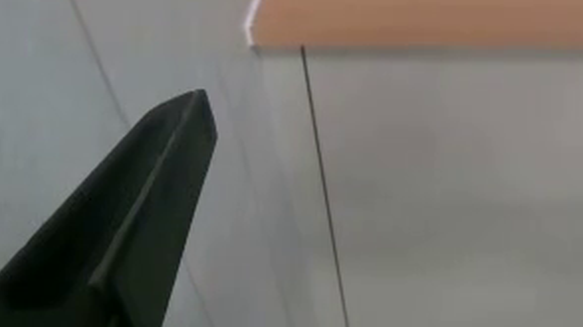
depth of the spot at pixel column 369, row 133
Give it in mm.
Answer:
~513 millimeters
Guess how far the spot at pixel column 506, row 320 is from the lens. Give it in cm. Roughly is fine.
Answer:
~68 centimeters
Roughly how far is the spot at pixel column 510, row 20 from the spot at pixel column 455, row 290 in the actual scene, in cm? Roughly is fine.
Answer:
~33 centimeters
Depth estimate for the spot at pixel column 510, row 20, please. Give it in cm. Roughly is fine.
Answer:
~43 centimeters
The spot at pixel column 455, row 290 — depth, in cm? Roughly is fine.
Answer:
~66 centimeters
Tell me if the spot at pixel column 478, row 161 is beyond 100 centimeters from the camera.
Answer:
No
